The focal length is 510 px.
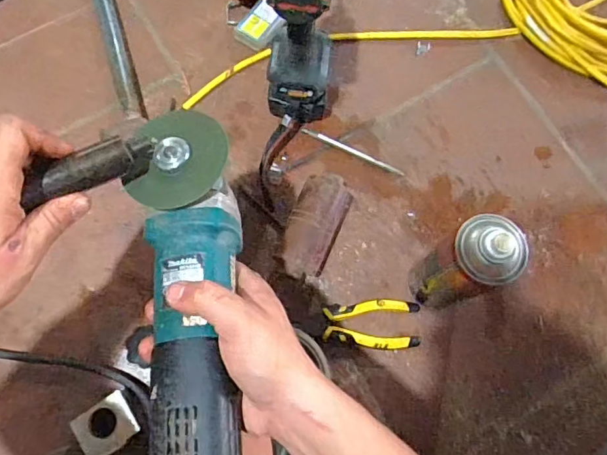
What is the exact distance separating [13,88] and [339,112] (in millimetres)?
454

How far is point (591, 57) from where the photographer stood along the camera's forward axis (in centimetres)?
71.1

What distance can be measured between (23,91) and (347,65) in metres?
0.45

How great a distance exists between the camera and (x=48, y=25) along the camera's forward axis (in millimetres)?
724

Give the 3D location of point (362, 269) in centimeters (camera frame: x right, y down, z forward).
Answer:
(7.4, 5.2, 63.9)

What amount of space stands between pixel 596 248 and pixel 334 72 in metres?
0.41

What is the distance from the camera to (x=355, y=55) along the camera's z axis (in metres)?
0.72

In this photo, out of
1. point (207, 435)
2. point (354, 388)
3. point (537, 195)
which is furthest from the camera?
point (537, 195)

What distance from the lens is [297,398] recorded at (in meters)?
0.35

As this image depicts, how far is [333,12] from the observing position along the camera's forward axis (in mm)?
749

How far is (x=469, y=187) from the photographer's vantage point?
2.198 feet

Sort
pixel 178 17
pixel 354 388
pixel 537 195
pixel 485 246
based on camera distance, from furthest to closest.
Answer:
1. pixel 178 17
2. pixel 537 195
3. pixel 354 388
4. pixel 485 246

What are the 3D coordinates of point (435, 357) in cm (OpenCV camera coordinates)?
(15.7, 15.5, 61.2)

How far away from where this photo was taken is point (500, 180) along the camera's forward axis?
26.45 inches

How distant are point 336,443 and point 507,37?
627mm

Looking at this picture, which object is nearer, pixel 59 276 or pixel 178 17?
pixel 59 276

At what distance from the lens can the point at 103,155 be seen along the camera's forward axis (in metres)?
0.37

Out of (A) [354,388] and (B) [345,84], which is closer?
(A) [354,388]

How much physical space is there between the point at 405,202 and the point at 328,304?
0.17 m

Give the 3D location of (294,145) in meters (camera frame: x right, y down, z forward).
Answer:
(-0.012, -0.110, 0.681)

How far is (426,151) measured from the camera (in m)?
0.69

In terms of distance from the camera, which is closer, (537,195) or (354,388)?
(354,388)

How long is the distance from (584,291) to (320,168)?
0.36 metres
